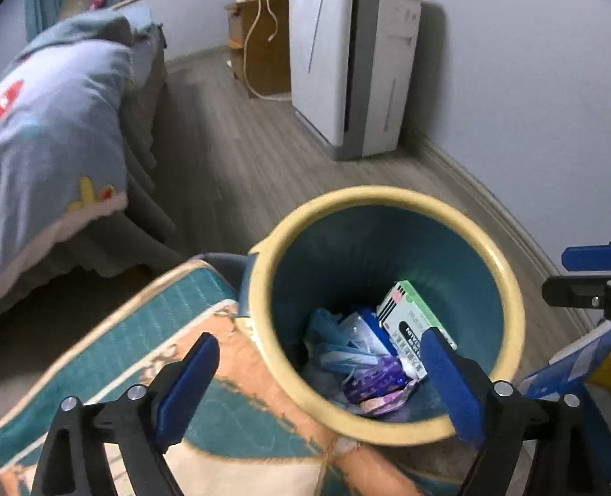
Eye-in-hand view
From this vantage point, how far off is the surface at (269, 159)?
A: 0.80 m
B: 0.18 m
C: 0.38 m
A
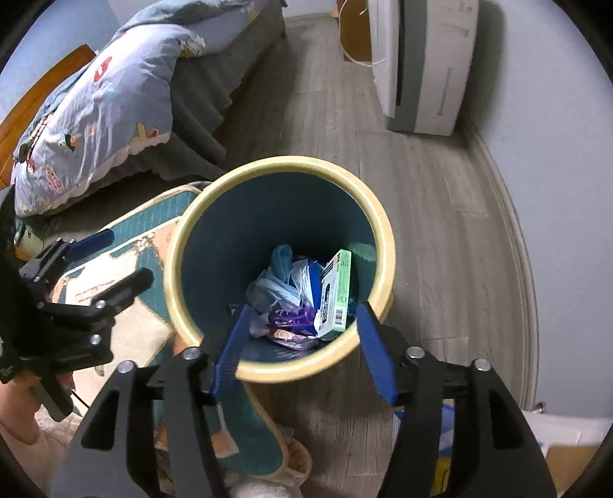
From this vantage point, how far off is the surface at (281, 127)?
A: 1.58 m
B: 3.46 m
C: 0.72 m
C
